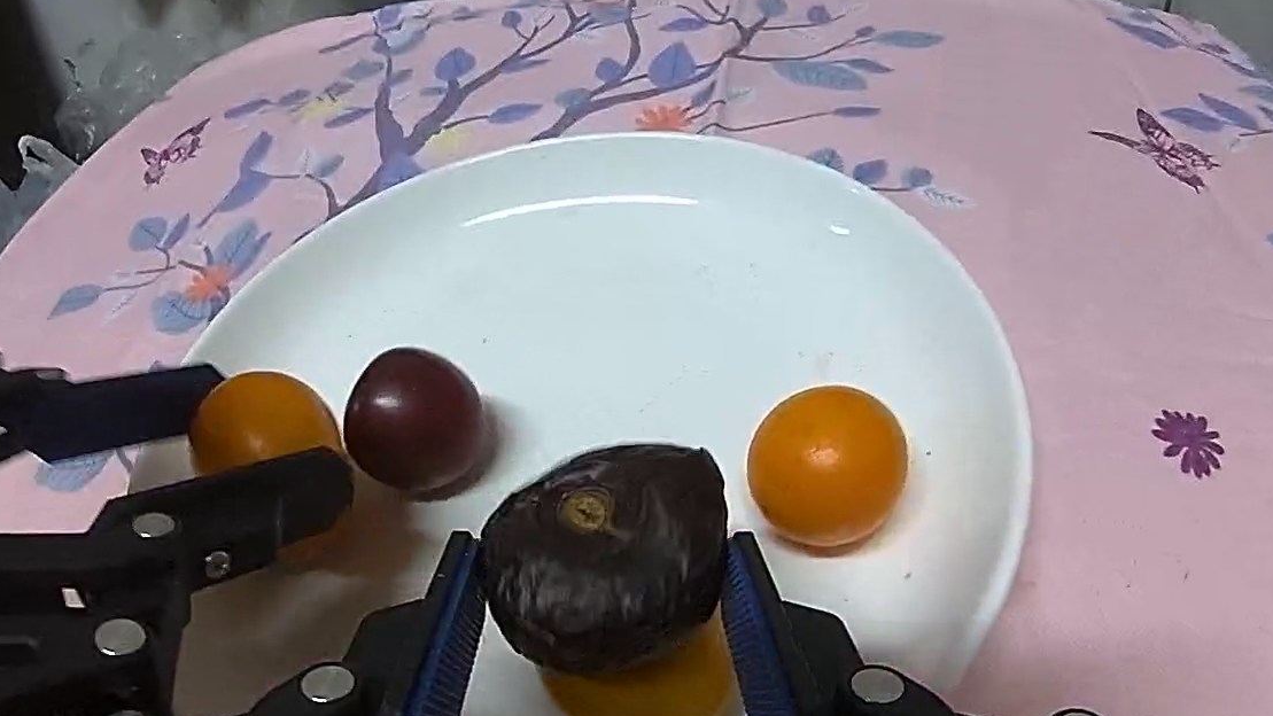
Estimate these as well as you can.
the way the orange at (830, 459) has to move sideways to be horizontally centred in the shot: left.
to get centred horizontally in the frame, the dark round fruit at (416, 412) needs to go right.
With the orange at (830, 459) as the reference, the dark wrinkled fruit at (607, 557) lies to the left in the picture.
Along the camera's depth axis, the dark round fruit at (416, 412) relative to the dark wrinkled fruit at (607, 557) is farther.
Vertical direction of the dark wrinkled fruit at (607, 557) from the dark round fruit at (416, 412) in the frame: down
